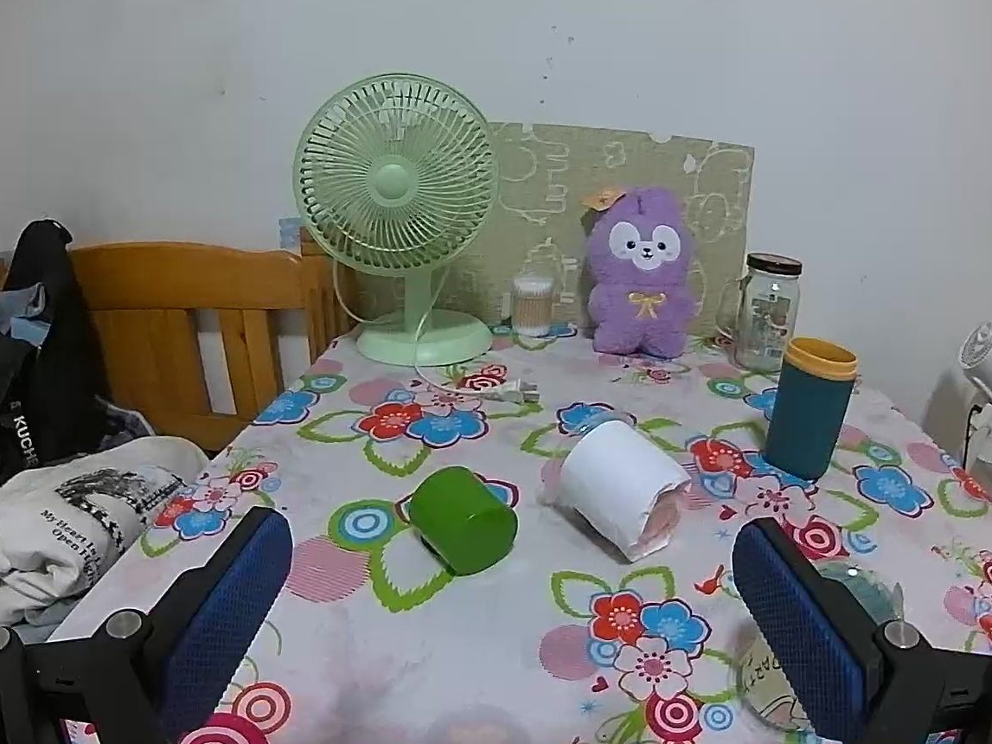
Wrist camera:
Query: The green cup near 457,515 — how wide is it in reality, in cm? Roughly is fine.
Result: approximately 7 cm
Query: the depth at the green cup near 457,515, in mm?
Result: approximately 292 mm
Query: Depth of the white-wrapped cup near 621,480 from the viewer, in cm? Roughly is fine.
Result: approximately 31 cm
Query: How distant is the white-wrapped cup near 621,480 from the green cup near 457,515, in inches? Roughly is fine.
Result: approximately 4 in
